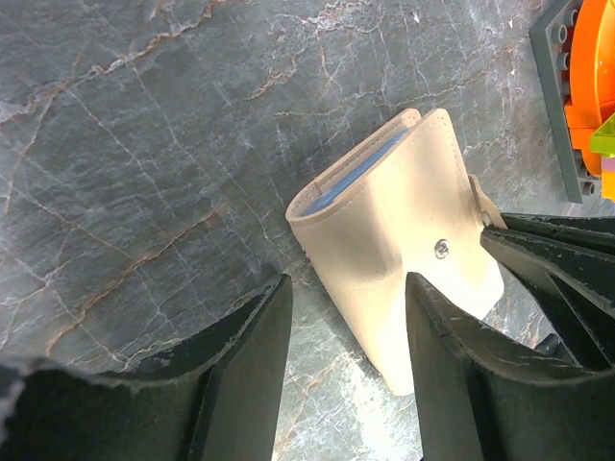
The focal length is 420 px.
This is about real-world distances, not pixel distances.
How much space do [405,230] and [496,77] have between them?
0.114 m

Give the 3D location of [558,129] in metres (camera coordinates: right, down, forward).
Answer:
(0.156, -0.063, 0.242)

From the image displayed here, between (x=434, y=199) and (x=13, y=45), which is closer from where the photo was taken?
(x=13, y=45)

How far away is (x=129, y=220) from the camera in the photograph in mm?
122

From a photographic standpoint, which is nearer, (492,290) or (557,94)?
(492,290)

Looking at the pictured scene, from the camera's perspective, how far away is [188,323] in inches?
5.40

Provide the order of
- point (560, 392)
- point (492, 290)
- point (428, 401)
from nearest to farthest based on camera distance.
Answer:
1. point (560, 392)
2. point (428, 401)
3. point (492, 290)

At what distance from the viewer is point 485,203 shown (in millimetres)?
160

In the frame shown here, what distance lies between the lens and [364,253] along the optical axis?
0.143 m

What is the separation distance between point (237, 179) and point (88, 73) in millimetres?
48

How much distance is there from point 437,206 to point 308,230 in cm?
5.5

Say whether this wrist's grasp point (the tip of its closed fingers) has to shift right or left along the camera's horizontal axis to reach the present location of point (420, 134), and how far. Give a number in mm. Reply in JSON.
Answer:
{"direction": "right", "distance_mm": 26}

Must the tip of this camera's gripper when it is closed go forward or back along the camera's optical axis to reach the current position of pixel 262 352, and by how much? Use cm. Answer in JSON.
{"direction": "back", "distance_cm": 4.8}

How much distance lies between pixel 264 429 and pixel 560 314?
4.17 inches

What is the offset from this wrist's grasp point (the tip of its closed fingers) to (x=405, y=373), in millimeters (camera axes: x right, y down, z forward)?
(30, 44, 32)

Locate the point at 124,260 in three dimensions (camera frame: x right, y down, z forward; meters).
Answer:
(-0.051, 0.009, 0.123)

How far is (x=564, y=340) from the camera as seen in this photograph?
139 mm

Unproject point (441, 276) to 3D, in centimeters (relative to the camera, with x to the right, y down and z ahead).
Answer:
(5.6, 1.9, 16.7)

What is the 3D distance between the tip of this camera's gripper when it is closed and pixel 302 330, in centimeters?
2.9

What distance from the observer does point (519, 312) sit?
26.3 cm

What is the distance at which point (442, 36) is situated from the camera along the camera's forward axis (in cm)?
17.8

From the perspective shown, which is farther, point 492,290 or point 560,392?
point 492,290

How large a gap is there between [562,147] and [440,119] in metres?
0.152

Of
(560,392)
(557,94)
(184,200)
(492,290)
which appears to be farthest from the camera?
(557,94)

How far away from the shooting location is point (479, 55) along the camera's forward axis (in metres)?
0.194

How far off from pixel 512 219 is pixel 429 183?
0.034 meters

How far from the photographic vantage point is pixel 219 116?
131 mm
